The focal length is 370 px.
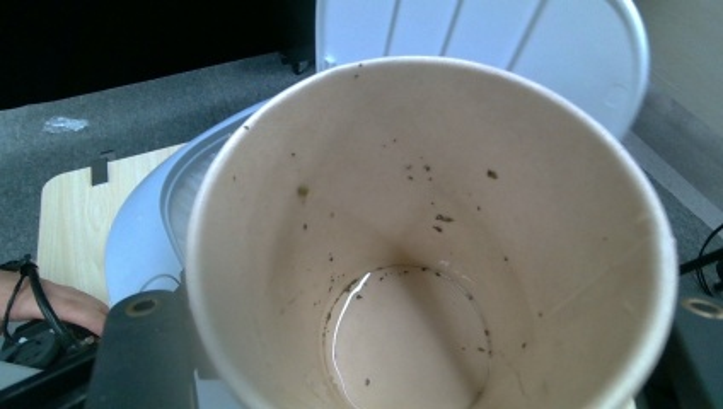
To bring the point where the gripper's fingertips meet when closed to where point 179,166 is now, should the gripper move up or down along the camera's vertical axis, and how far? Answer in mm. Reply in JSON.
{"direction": "up", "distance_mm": 29}

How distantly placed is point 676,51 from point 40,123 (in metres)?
2.33

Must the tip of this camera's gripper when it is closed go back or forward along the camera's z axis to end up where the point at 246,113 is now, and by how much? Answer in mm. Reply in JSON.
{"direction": "forward", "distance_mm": 125}

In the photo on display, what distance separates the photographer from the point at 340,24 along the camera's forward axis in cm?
21.9

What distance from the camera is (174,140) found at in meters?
1.40

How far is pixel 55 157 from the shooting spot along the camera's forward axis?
1.34 m

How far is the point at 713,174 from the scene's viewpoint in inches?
55.11

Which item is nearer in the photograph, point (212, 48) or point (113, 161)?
point (113, 161)

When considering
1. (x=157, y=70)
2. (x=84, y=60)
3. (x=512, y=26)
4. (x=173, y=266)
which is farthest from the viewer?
(x=157, y=70)

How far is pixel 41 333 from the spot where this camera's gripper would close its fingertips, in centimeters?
33.1

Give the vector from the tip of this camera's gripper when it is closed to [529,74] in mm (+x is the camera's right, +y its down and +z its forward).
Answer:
(60, -60, 38)

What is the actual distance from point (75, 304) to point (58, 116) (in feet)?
5.03

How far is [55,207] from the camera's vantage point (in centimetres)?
48.3

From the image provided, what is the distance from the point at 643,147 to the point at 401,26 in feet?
5.58

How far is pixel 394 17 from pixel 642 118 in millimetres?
1826

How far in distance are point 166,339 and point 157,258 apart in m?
0.14

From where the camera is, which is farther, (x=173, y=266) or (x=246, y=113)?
(x=246, y=113)

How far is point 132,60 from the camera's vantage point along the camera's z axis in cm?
124.3

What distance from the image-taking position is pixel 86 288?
0.43 m

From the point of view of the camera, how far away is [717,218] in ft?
4.22

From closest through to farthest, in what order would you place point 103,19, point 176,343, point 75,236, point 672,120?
point 176,343 < point 75,236 < point 103,19 < point 672,120

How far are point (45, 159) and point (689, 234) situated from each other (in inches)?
89.82

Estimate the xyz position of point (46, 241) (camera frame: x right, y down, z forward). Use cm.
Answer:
(-39.1, 4.6, 45.7)

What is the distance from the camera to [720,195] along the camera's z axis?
52.97 inches

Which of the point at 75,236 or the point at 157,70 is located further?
the point at 157,70

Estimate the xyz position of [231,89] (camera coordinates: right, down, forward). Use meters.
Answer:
(-0.544, -0.480, 1.548)

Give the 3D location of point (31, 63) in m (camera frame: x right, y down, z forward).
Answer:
(-1.025, -0.437, 1.147)
